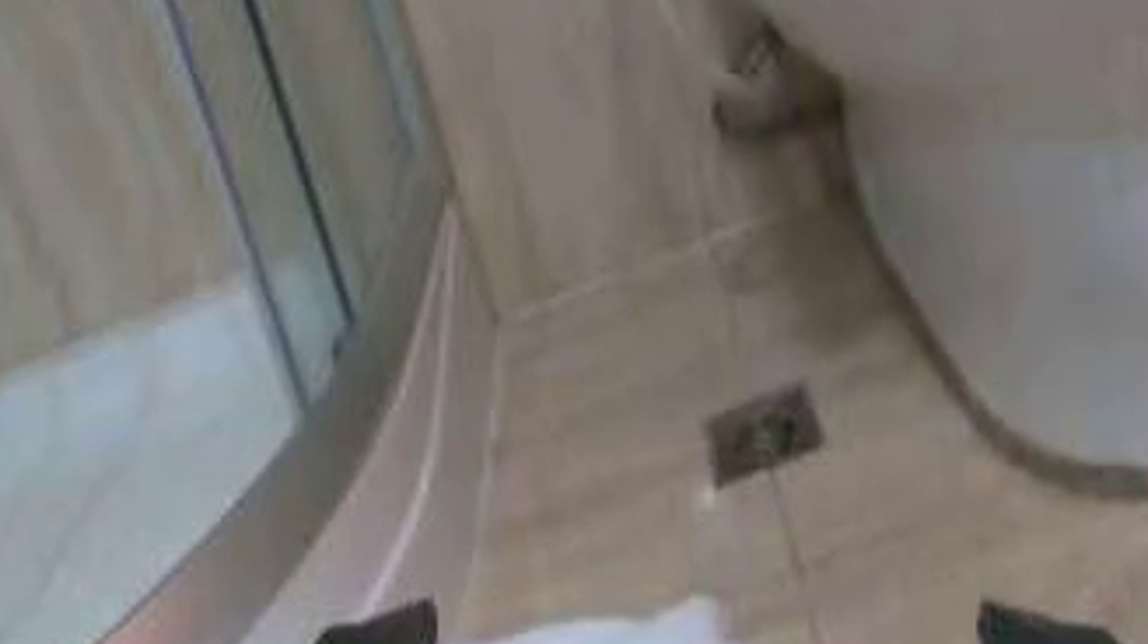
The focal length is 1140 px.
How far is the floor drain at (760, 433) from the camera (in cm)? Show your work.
Real size ≈ 10.2 cm
Opposite edges: (707, 454), (815, 412)
Size in pixels = √((815 - 707)² + (454 - 412)²) = 116 px
Distance = focal length · real size / size in pixels = 1140 · 10.2 / 116 = 100.2 cm
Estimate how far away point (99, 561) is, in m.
1.009
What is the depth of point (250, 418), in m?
1.103
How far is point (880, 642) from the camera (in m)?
0.803
